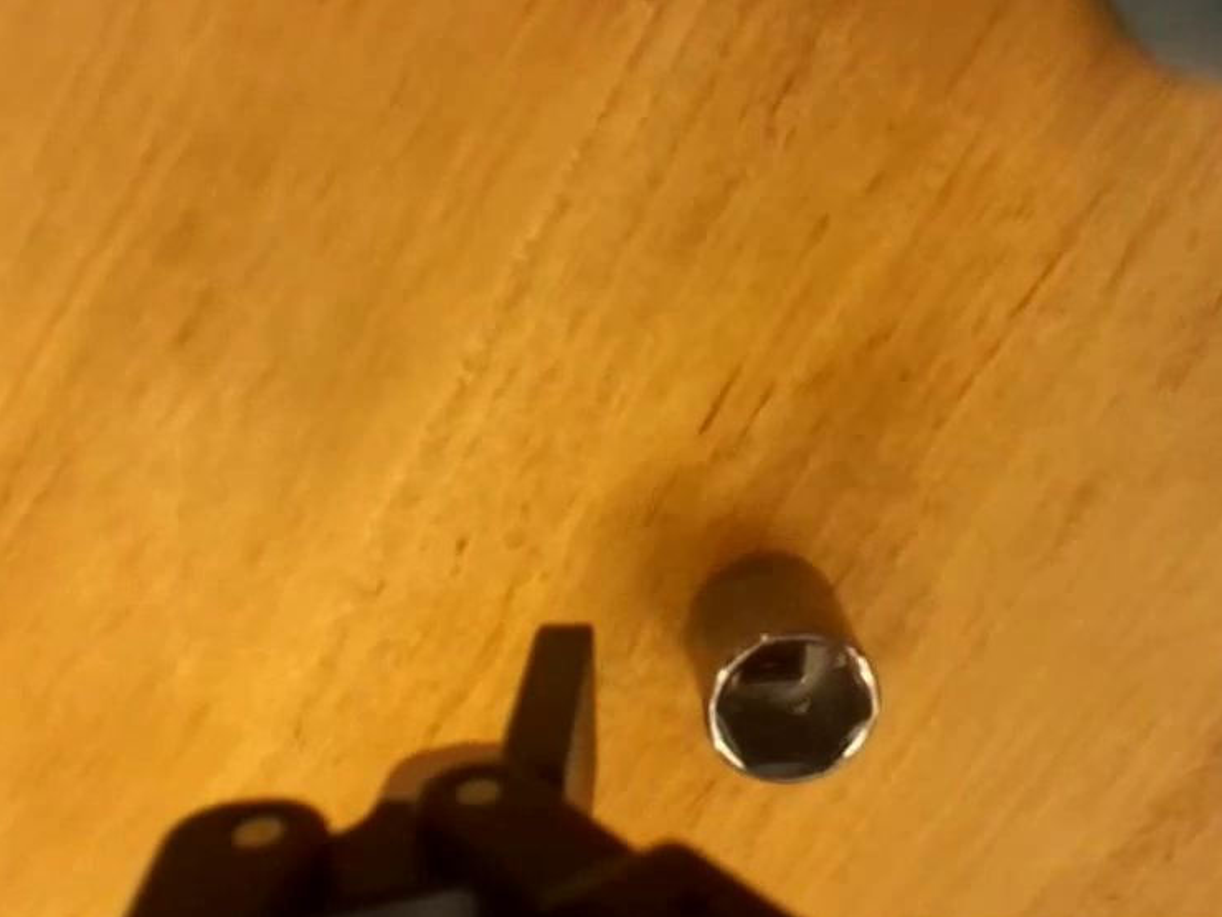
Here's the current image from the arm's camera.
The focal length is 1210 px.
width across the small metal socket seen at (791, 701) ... 1.0 inches
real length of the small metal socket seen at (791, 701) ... 1.4 inches
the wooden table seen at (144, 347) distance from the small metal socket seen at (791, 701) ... 4.3 inches
